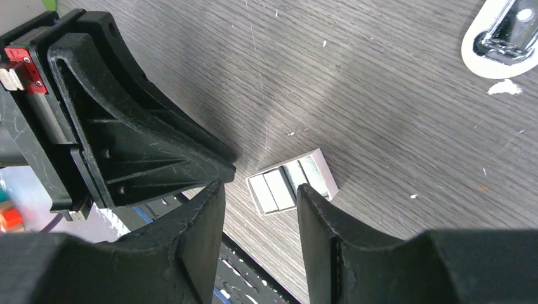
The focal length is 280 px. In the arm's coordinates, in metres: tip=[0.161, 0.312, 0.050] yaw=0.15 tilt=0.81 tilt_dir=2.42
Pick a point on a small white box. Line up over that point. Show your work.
Small white box: pixel (311, 163)
Where the gripper would land: (287, 172)
Offset right in the image ≈ 0.016 m
Offset up in the image ≈ 0.010 m
Image right, in the arm's axes = (cos(yaw), sin(yaw)) = (cos(0.15), sin(0.15)) = (0.989, 0.149)
Image up, in the arm's axes = (-sin(yaw), cos(yaw)) = (-0.149, 0.989)
Move = offset right × image right + offset up × image up = 0.016 × (0.989, 0.149) + 0.010 × (-0.149, 0.989) = (0.014, 0.012) m
New position = tip + move = (0.161, 0.312) + (0.014, 0.012) = (0.175, 0.324) m
Distance to move = √(0.014² + 0.012²) = 0.018 m
Already lined up (within 0.02 m)? 0.018 < 0.02, so yes
